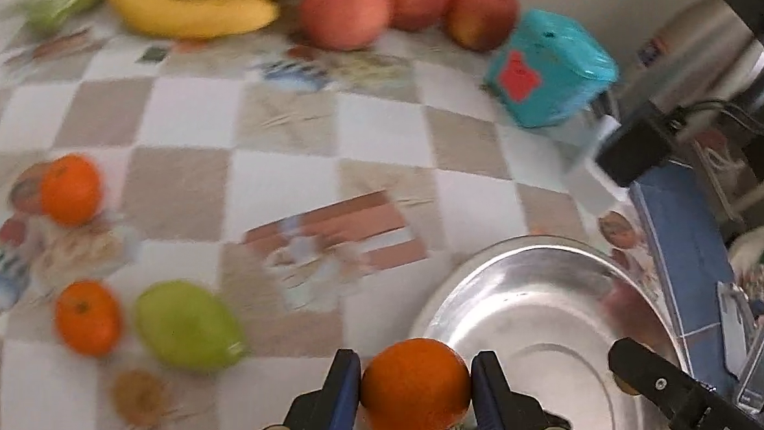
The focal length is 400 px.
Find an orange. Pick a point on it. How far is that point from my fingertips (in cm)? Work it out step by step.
Where the fingertips would meet: pixel (409, 359), depth ≈ 13.1 cm
Orange: pixel (416, 388), depth ≈ 11.0 cm
Forward = object depth - fingertip depth = 11.0 - 13.1 = -2.1 cm
Right of the fingertips ≈ 0.2 cm
Down from the fingertips ≈ 0.3 cm
Total distance = √(forward² + right² + down²) = √((-2.1)² + 0.2² + 0.3²) = 2.1 cm
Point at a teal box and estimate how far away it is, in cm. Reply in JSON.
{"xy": [550, 69], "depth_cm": 28.0}
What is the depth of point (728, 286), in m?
0.359
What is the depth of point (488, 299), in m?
0.234
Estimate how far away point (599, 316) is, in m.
0.265
